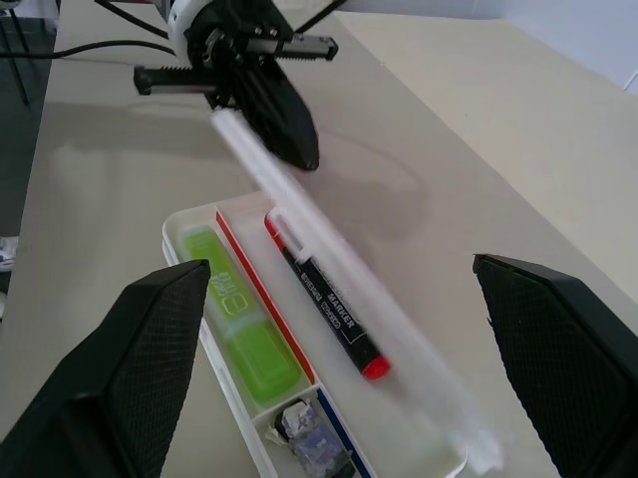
Input: Camera-to-surface at 379,207 range? No need to be exact. Reply in plain English.
Output: 13 inches.
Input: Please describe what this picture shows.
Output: The picture shows a white compartmented tray on a table, holding a black and red marker, a bright green item and a small wrapped item, with dark gripper fingers at the edges of the view.
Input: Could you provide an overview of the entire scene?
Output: A white tray divided into compartments rests on a pale tabletop and contains a marker, a green item and a small packaged item. A blurred white strip extends diagonally across the tray, and a black and white mechanical device with cables stands behind it. Two dark, ridged gripper fingers frame the view from the left and right.
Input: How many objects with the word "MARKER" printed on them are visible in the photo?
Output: There is one object with that word printed on it.
Input: For this image, determine the depth of the spot at 240,324. No need to be exact. Reply in plain English.
Output: Roughly 8 inches.
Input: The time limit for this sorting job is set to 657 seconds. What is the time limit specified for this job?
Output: 657 seconds.
